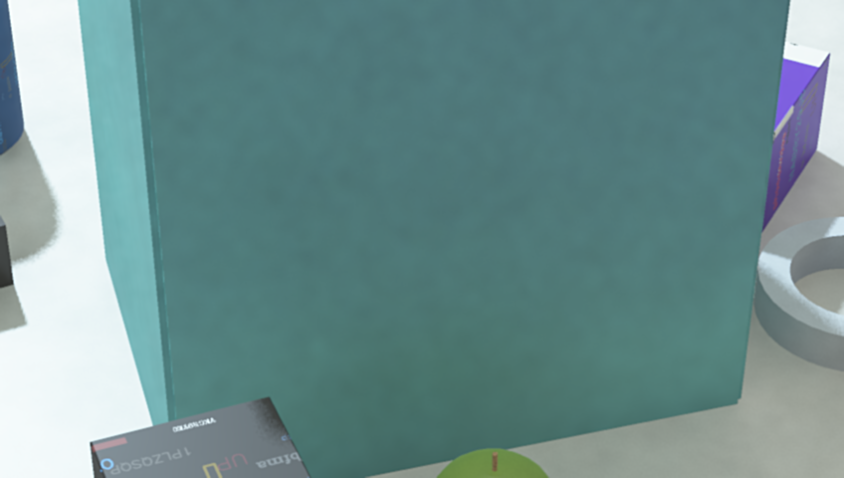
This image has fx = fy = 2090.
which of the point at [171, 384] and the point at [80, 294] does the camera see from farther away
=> the point at [80, 294]
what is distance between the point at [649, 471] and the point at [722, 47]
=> 230 millimeters
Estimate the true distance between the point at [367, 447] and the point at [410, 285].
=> 101 millimeters
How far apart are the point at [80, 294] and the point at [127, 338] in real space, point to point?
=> 50 millimeters
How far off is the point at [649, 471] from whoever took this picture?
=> 1064 millimeters
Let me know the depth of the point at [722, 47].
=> 965 millimeters
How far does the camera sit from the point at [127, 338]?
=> 1148 millimeters
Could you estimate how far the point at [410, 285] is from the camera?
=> 995 millimeters
